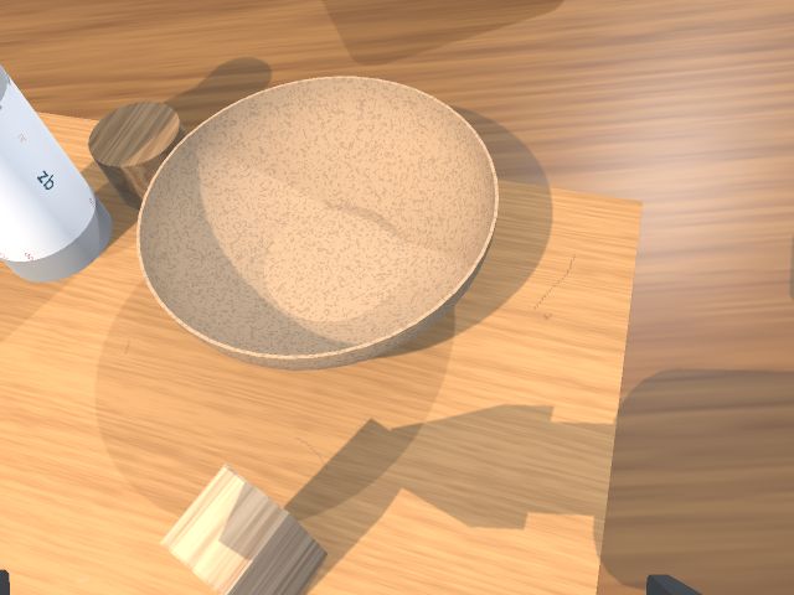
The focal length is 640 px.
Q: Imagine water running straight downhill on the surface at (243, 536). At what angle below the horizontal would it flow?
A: 0 degrees
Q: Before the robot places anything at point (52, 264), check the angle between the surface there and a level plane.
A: 90 degrees
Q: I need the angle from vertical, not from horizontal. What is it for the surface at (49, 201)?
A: 0 degrees
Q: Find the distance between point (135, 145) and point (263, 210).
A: 59 millimeters
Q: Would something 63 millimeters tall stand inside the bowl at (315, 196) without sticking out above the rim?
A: No
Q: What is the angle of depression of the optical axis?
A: 57 degrees
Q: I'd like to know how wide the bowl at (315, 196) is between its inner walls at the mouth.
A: 124 millimeters
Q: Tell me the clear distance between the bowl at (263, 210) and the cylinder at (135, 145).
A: 18 millimeters
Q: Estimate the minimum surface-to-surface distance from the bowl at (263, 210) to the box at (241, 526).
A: 36 millimeters
